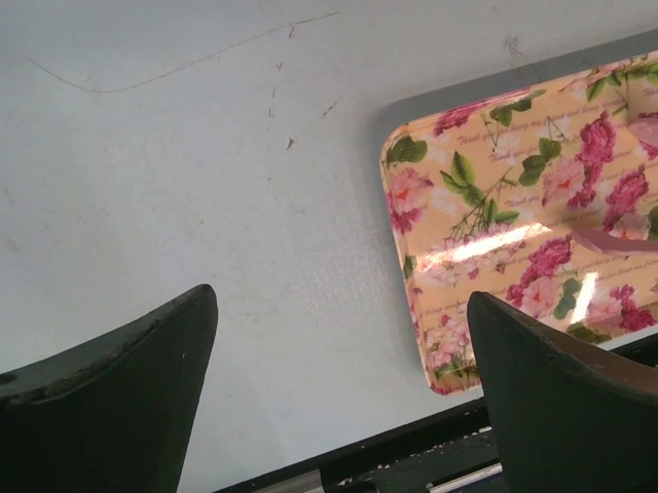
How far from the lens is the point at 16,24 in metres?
0.231

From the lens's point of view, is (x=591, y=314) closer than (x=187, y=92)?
No

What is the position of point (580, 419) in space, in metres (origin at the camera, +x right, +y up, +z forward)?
(0.046, -0.031, 0.078)

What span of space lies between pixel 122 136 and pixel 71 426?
0.221m

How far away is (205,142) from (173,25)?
0.209ft

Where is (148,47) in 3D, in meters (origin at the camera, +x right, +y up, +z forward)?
(-0.098, 0.108, 0.243)

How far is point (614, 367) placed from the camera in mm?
81

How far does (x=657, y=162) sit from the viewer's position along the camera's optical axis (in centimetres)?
30.9

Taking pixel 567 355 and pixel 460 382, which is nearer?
pixel 567 355

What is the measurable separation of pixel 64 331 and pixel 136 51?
0.593 ft

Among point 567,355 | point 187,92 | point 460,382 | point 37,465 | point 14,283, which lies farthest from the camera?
point 460,382

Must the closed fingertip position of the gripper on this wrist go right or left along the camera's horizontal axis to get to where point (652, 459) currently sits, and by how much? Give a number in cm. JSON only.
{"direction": "right", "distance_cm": 4.2}

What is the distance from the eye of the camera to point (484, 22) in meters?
0.264

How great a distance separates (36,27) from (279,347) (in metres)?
0.236

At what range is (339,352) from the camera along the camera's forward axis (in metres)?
0.329

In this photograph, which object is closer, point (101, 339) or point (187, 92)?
point (101, 339)

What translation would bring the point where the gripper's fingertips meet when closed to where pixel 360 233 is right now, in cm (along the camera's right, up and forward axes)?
(1.8, 2.7, 15.0)

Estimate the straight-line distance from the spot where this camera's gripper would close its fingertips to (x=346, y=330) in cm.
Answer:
17.9

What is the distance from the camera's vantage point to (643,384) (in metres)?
0.070

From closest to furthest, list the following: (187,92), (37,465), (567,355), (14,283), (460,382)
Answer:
(37,465) → (567,355) → (187,92) → (14,283) → (460,382)

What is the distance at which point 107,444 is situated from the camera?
3.24 inches

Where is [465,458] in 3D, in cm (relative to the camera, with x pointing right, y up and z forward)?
(12.2, -19.0, 38.8)

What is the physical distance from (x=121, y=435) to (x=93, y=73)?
0.222 meters

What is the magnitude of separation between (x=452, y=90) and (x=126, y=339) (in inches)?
9.67

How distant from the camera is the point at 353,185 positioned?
28.6 centimetres

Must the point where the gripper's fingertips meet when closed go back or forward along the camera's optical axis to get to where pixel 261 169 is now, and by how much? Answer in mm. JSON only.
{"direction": "forward", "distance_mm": 125}

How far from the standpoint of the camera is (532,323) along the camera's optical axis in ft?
0.354
